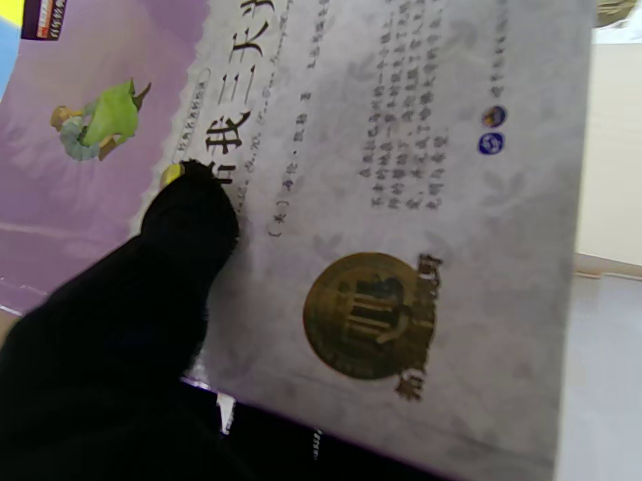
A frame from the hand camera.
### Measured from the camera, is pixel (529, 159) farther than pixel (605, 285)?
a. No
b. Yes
a

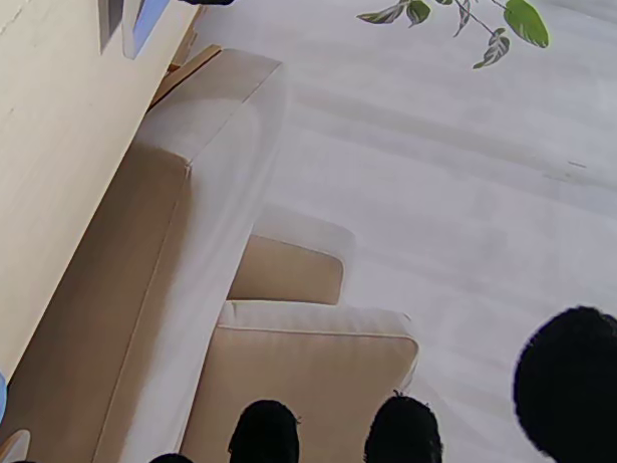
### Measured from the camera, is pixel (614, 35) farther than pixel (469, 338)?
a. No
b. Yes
b

